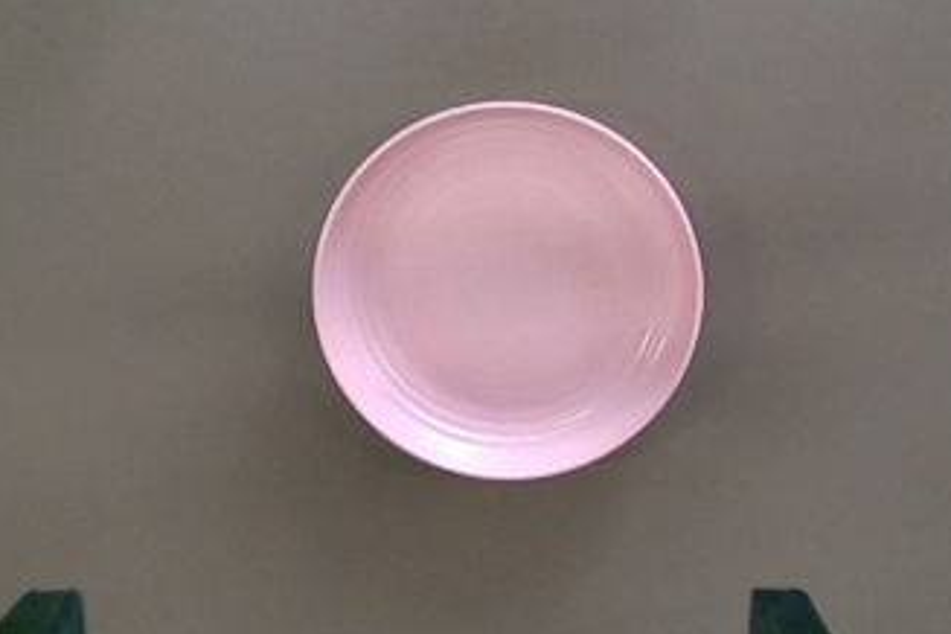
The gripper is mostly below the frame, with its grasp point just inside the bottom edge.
Query: Based on this wrist cam shot, is the pink plate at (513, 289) left of where the TCP is now? (Y/N)
Result: N
Query: Compute the distance along the gripper's forward axis from the finger tips to the pink plate.
Result: Estimated 43.0 cm.
